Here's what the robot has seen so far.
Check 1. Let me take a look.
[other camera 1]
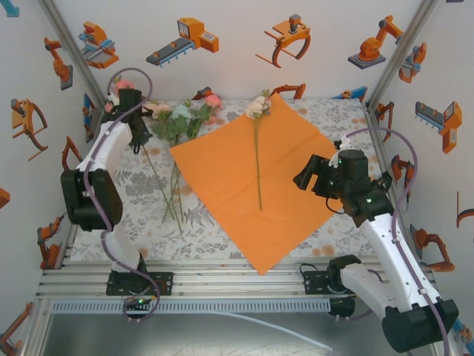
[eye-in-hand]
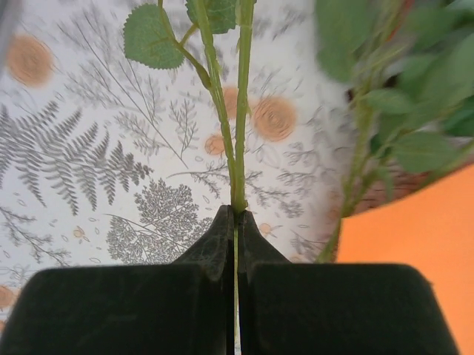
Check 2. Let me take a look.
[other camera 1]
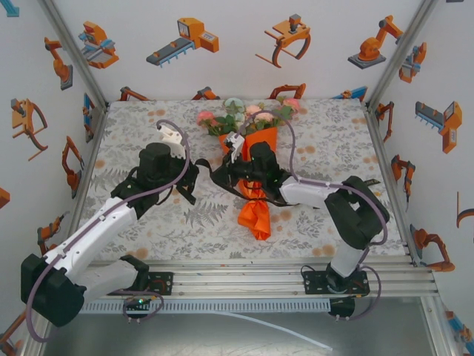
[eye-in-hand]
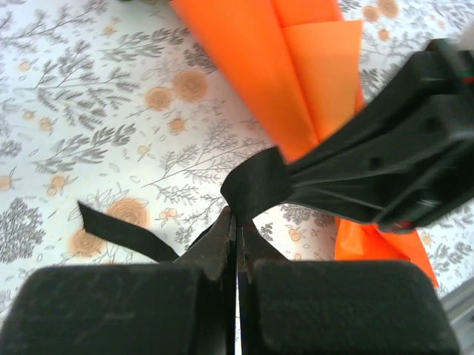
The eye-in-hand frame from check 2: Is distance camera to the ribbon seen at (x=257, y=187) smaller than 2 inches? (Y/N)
N
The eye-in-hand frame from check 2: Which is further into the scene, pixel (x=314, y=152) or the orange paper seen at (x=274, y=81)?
the orange paper seen at (x=274, y=81)
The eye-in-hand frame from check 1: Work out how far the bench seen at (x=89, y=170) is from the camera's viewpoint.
~10.6 inches
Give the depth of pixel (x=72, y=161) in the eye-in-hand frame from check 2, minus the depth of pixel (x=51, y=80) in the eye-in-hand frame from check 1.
2.0 inches
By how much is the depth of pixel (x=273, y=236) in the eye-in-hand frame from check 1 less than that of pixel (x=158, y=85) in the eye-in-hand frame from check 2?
2.1 inches
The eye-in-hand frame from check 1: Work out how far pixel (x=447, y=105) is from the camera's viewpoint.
~8.8 inches
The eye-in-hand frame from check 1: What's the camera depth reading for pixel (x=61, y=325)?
~1.2 inches
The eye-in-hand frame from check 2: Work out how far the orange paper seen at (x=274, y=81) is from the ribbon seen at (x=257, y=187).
~7.2 inches
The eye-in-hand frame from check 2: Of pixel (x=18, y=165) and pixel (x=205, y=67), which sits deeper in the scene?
pixel (x=205, y=67)
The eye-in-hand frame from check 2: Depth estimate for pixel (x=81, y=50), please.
~12.7 inches
